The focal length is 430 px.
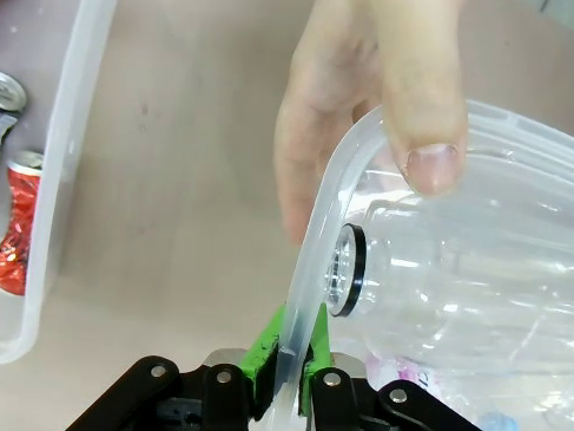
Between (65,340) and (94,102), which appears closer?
(94,102)

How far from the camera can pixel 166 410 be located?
99mm

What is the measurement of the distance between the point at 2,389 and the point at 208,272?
0.252m

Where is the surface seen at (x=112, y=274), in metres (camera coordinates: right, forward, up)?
(-0.140, 0.322, -0.047)

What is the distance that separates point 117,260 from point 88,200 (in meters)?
0.053

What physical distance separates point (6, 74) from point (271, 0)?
0.215 metres

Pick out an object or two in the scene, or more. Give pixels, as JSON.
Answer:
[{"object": "bottle", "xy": [459, 279]}]

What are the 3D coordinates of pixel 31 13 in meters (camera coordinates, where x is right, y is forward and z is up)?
(-0.202, 0.272, 0.163)

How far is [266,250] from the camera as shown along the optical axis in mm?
333

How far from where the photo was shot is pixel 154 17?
0.943 ft

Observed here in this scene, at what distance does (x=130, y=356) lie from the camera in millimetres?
338

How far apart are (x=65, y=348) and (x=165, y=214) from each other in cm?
15.8

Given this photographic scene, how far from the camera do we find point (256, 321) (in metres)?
0.344

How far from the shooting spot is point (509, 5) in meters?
0.314

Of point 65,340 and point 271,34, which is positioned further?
point 65,340

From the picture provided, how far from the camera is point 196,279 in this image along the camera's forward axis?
33.1 cm

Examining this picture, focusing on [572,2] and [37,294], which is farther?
[572,2]

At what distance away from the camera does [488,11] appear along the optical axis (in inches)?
12.34
